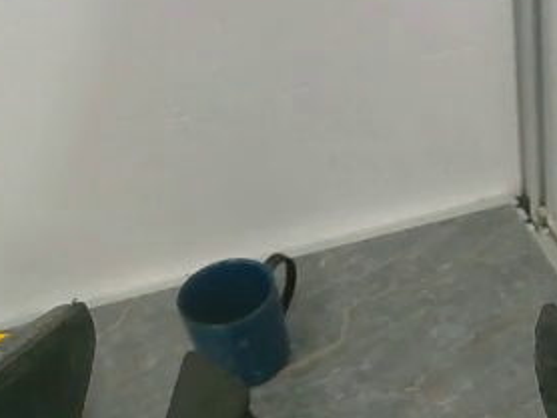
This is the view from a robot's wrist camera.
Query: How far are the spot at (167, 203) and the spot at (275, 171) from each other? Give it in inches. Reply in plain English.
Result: About 4.7 inches.
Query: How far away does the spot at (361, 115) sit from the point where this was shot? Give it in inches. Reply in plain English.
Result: I'd estimate 31.9 inches.
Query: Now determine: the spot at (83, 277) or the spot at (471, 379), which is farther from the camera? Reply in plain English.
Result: The more distant is the spot at (83, 277).
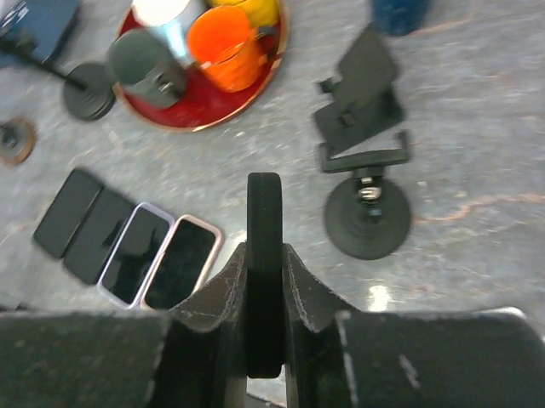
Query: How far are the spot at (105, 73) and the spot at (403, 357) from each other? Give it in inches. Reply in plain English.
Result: About 26.2 inches.
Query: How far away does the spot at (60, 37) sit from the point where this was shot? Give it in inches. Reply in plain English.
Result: I'd estimate 23.6 inches.
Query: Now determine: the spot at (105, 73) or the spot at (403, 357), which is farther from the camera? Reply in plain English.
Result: The more distant is the spot at (105, 73).
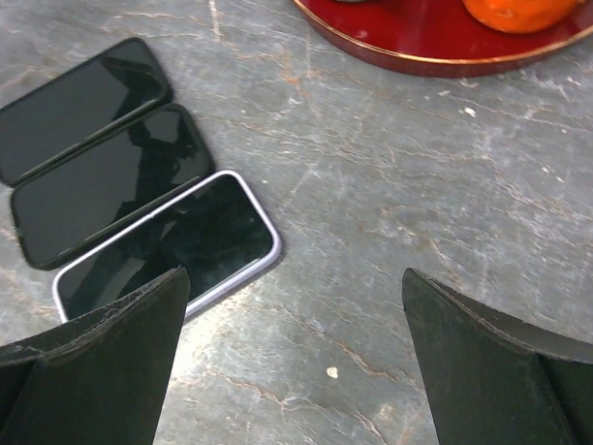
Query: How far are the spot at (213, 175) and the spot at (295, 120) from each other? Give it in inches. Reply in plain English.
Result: About 2.9 inches.
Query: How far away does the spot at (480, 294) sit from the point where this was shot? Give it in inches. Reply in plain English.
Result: I'd estimate 9.1 inches.
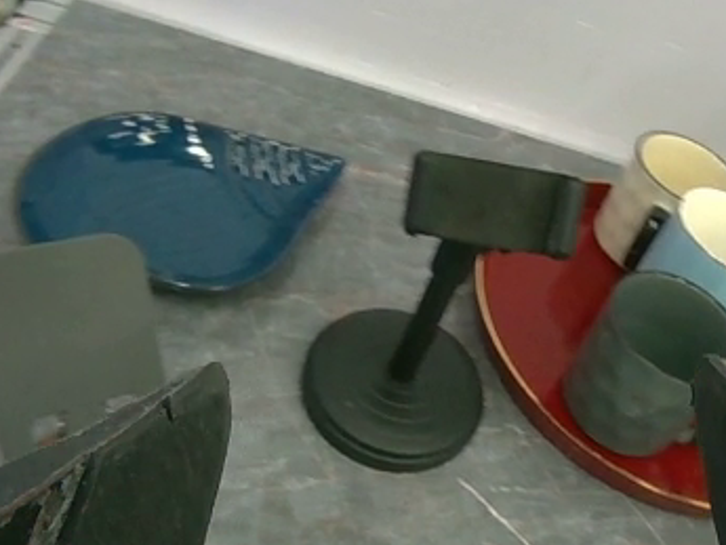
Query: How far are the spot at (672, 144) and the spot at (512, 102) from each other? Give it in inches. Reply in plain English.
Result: About 7.1 inches.
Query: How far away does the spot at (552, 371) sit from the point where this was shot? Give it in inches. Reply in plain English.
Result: I'd estimate 21.4 inches.
